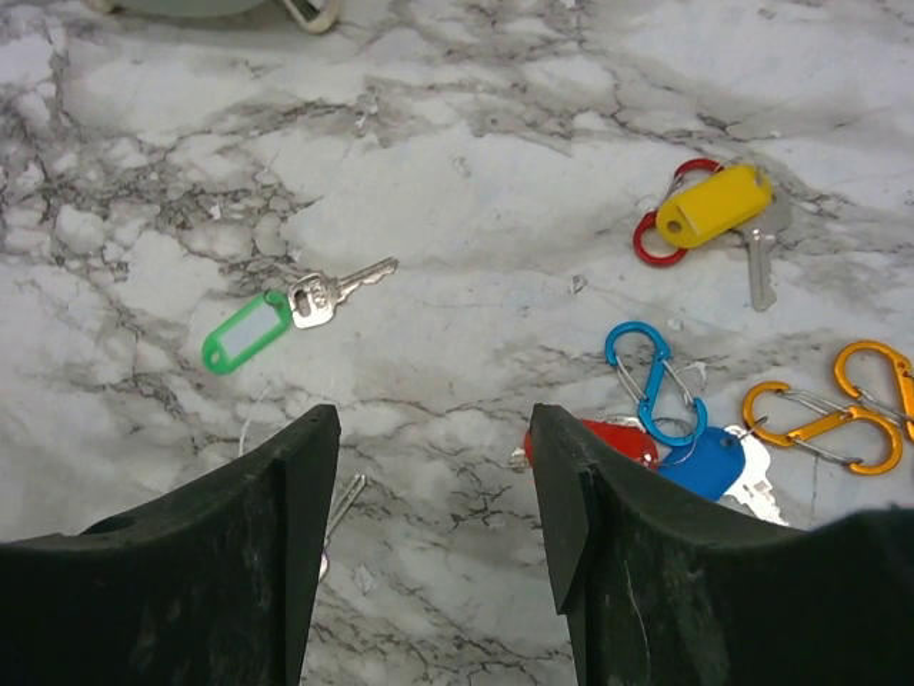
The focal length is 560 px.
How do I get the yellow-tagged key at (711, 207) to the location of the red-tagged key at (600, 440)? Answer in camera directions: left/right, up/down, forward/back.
7.0cm left; 7.3cm down; 10.4cm back
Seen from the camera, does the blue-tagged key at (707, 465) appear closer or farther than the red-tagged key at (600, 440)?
Farther
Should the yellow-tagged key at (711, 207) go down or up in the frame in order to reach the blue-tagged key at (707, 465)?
Down
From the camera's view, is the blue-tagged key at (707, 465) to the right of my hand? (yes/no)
Yes
